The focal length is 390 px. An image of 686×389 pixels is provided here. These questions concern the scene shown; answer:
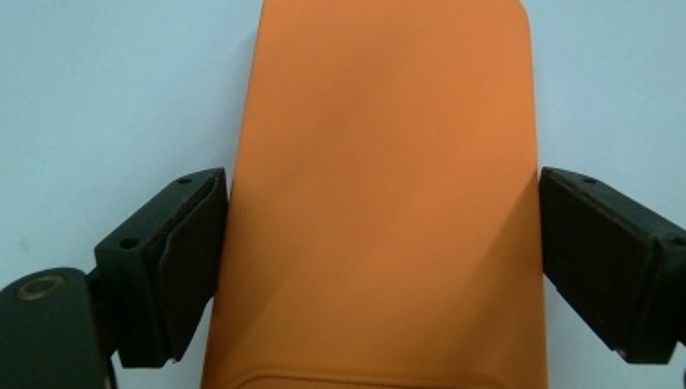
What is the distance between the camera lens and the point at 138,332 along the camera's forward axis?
0.067 metres

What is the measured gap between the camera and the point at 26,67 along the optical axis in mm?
127

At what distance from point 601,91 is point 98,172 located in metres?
0.162

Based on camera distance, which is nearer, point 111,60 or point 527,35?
point 527,35

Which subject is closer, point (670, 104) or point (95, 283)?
point (95, 283)

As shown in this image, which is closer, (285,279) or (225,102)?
(285,279)

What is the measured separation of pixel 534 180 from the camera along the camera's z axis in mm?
87

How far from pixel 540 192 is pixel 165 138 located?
0.106m

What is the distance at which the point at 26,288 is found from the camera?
0.064m

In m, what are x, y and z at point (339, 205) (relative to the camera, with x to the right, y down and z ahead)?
(-0.001, 0.002, 0.084)

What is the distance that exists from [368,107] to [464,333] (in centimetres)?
5.3

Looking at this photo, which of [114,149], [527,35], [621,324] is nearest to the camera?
[621,324]

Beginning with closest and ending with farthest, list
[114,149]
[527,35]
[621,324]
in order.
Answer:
1. [621,324]
2. [527,35]
3. [114,149]

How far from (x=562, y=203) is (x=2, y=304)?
0.328 ft

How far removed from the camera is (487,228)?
8.3 centimetres

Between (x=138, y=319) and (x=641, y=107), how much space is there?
0.506 feet

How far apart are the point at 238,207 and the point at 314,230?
17mm

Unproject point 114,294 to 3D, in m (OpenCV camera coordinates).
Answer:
(-0.037, 0.016, 0.065)

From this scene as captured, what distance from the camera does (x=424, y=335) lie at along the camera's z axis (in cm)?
7.8

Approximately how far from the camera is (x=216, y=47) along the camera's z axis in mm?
130

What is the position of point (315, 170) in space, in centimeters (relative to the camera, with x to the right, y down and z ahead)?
(-0.6, -0.5, 8.6)

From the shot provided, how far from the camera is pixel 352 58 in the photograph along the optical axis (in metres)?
0.093

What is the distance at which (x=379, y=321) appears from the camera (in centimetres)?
7.8
